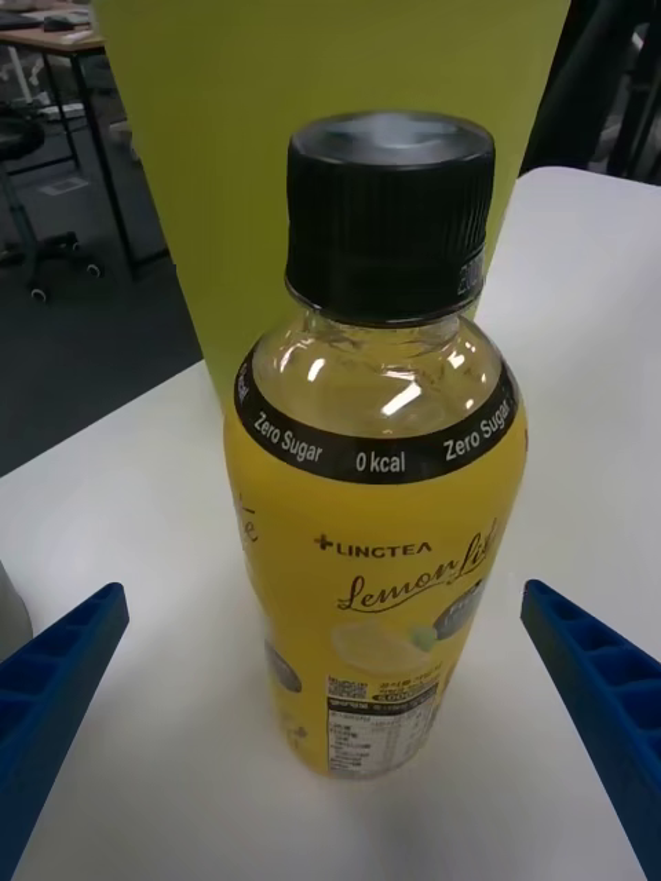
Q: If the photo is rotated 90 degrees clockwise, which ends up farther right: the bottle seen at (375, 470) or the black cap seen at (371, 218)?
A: the black cap
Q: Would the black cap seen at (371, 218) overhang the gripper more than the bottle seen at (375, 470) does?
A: no
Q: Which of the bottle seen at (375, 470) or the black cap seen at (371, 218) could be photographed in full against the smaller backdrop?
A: the black cap
